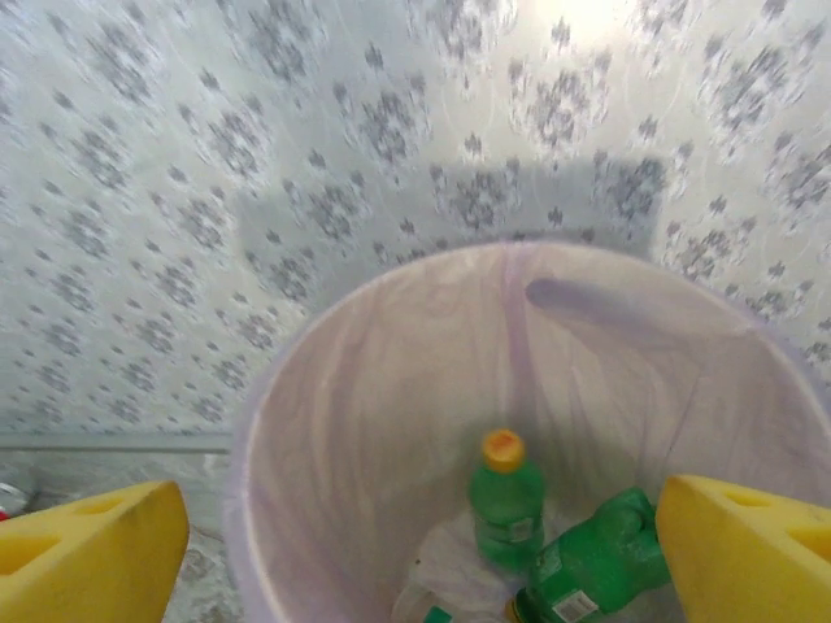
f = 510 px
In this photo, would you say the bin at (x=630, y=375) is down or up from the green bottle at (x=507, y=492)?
Up
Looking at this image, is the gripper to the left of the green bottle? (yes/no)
Yes
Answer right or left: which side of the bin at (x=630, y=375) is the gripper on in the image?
Left
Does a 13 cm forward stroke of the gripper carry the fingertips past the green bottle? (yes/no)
No
